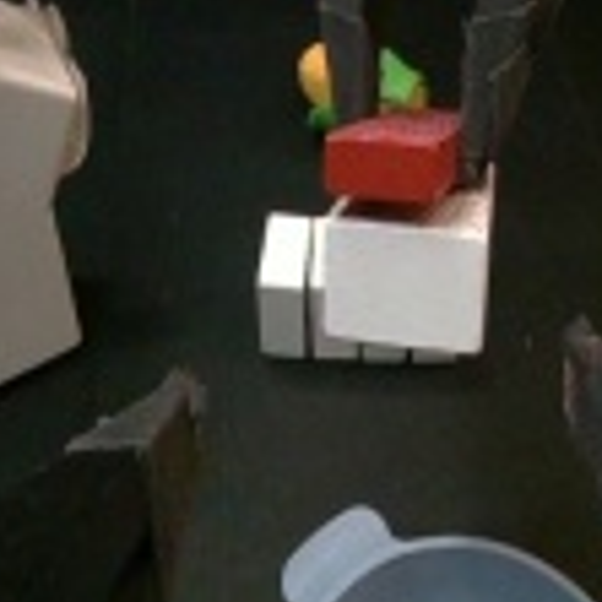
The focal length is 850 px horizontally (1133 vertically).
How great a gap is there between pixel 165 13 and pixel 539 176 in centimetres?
27.2

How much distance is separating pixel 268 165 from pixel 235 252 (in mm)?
59

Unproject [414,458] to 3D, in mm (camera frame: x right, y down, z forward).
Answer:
(51, 53, 380)

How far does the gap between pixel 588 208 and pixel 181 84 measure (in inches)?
10.16

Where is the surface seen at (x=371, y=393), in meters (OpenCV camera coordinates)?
(0.034, 0.032, 0.402)

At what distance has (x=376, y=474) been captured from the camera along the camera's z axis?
37.6cm

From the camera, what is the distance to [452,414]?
0.393 metres

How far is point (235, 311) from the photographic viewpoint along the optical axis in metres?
0.434

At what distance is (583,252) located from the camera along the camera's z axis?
45.1 centimetres

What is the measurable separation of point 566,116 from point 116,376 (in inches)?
11.69

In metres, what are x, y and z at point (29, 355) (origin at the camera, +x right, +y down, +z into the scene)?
(-0.124, 0.018, 0.403)

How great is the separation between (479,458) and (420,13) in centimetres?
29.3

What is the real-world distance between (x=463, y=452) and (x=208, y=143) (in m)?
0.219

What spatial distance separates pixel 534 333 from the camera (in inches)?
16.49

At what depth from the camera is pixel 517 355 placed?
412mm

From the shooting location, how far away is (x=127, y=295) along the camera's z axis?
0.443 m

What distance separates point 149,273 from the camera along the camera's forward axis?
1.479 feet

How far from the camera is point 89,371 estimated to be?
41.5 centimetres
